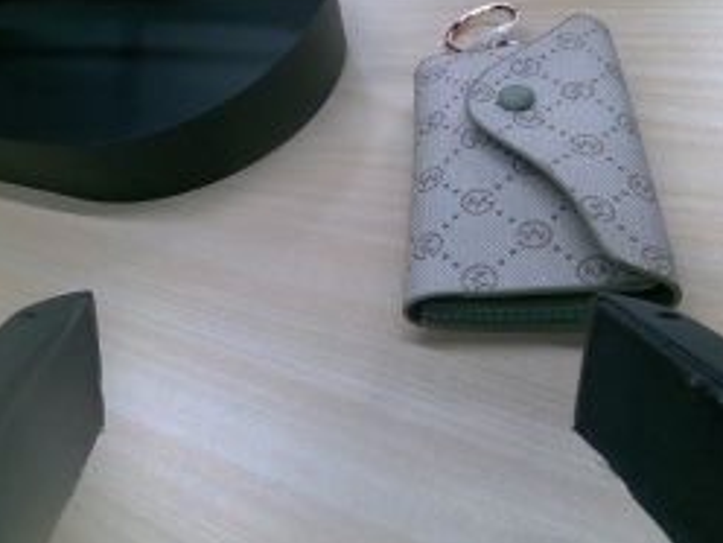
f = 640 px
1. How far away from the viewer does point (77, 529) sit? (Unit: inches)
Estimated at 6.2 in.
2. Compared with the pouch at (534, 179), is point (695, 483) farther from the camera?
Nope
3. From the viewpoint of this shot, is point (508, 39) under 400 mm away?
Yep
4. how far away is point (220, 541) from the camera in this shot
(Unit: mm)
Depth: 152 mm.
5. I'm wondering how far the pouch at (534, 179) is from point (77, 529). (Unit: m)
I get 0.154 m.
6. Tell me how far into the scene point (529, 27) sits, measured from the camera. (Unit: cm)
It's 25.8 cm away.
